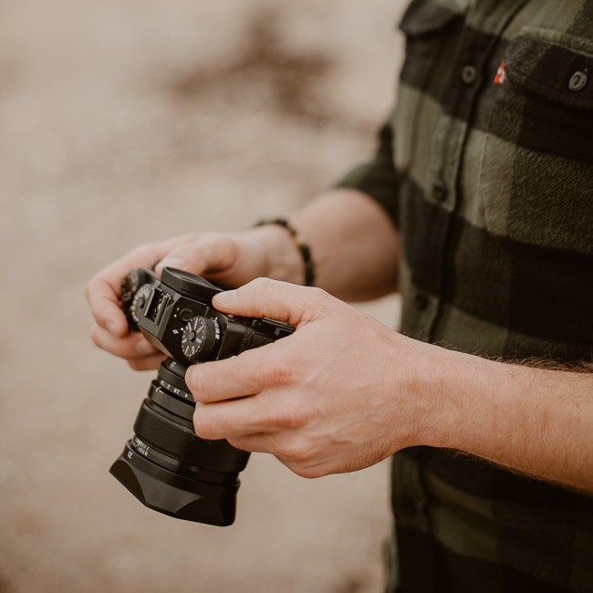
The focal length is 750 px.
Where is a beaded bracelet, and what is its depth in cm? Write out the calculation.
Pixel: (298, 244)
Edges: (276, 218), (314, 281)
Size in the image = √((314 - 276)² + (281 - 218)²) = 74 px
Actual size ≈ 5.5 cm
Depth = focal length × actual size / size in the image = 750 × 5.5 / 74 = 55.7 cm
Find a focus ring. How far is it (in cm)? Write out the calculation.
Pixel: (186, 442)
Edges: (136, 420), (244, 467)
Size in the image = √((244 - 136)² + (467 - 420)²) = 118 px
Actual size ≈ 6.8 cm
Depth = focal length × actual size / size in the image = 750 × 6.8 / 118 = 43.2 cm
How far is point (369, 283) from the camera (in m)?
0.607
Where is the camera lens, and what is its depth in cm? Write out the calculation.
Pixel: (178, 457)
Edges: (150, 384), (209, 523)
Size in the image = √((209 - 150)² + (523 - 384)²) = 151 px
Actual size ≈ 8.7 cm
Depth = focal length × actual size / size in the image = 750 × 8.7 / 151 = 43.2 cm
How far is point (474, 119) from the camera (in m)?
0.462
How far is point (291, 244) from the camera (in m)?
0.566
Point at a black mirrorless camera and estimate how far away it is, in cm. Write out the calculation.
Pixel: (172, 404)
Edges: (183, 273), (183, 517)
Size in the image = 517 - 273 = 244 px
Actual size ≈ 14.1 cm
Depth = focal length × actual size / size in the image = 750 × 14.1 / 244 = 43.3 cm
